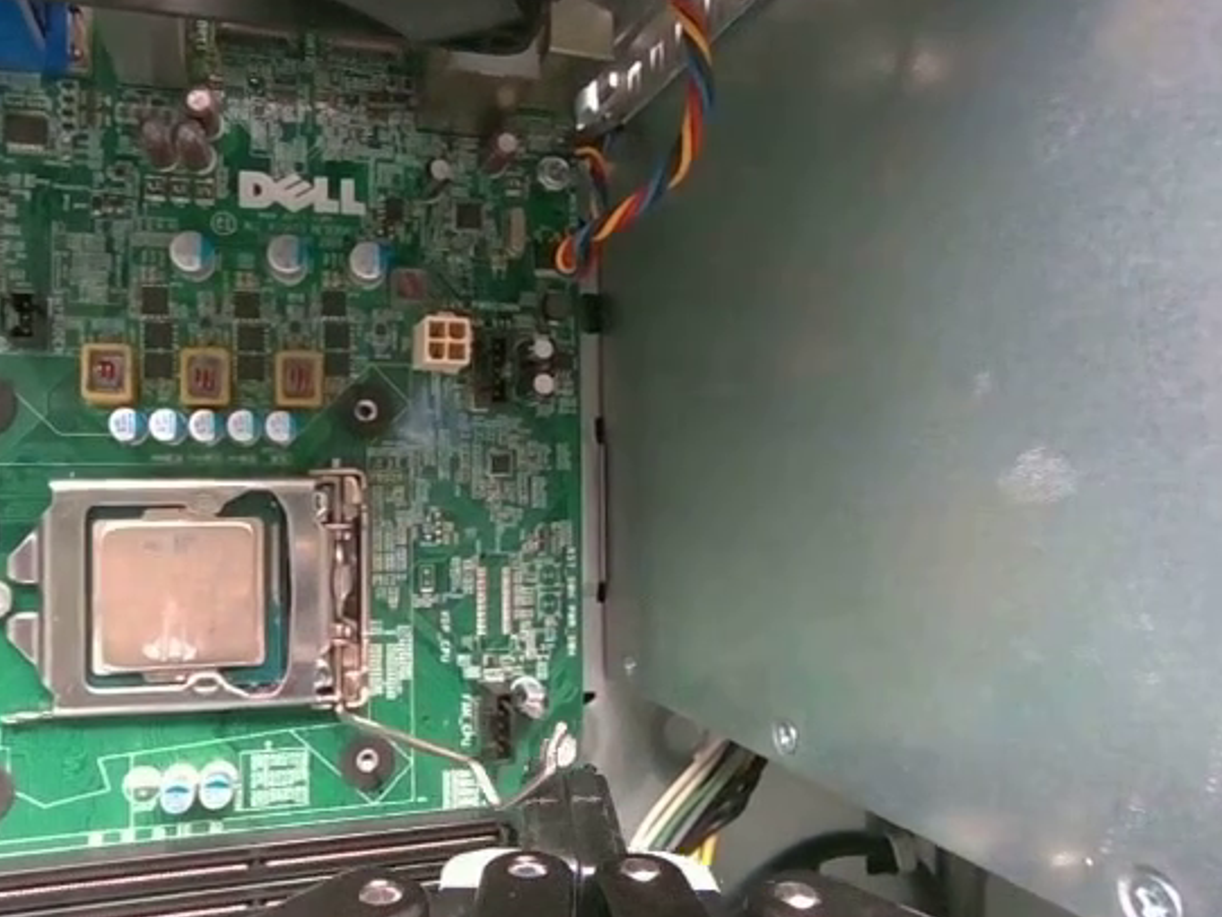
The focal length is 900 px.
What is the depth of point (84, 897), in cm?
16.9
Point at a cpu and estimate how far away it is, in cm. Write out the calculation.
Position in the image: (184, 590)
Endpoints: (91, 596), (265, 596)
Apparent span = 265 - 91 = 174 px
Physical span ≈ 3.3 cm
Distance from the camera = focal length × physical span / apparent span = 900 × 3.3 / 174 = 17.1 cm
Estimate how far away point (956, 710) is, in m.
0.108
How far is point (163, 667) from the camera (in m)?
0.175
